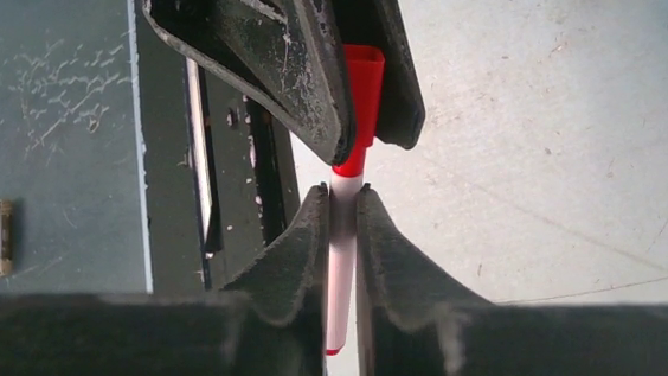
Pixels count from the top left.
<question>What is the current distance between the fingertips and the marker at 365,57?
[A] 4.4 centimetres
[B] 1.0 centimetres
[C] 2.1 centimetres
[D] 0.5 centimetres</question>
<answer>[A]</answer>
